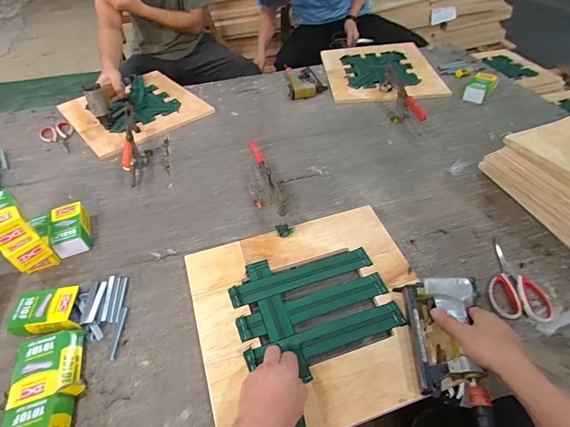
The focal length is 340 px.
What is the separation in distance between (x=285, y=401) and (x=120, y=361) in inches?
12.72

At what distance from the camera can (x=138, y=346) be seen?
0.610m

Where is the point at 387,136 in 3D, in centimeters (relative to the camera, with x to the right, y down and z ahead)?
(31.5, -23.9, 103.1)

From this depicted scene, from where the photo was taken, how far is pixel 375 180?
883 mm

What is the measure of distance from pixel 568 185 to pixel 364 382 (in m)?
0.532

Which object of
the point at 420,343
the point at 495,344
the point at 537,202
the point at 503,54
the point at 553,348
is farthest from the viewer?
the point at 503,54

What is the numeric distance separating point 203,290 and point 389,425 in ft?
2.258

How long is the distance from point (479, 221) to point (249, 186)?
22.08 inches

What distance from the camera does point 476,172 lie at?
88.0 centimetres

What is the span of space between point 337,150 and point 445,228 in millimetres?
376

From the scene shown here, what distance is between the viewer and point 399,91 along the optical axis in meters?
1.075

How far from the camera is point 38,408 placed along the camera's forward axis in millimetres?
517

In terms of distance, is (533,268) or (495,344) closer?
(495,344)

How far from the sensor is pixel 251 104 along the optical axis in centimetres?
121.6

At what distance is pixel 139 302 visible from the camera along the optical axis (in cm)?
66.9

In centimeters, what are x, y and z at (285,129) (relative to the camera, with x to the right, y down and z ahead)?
(0.3, -28.8, 115.2)

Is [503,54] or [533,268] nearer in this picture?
[533,268]

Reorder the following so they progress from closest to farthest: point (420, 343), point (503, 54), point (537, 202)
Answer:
point (420, 343) → point (537, 202) → point (503, 54)

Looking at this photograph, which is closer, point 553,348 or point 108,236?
point 108,236

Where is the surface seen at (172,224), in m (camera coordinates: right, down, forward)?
(-0.275, 0.027, 0.818)

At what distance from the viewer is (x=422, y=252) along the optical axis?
0.719 metres

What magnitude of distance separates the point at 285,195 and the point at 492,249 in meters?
0.479

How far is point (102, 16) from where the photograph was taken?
1215 millimetres
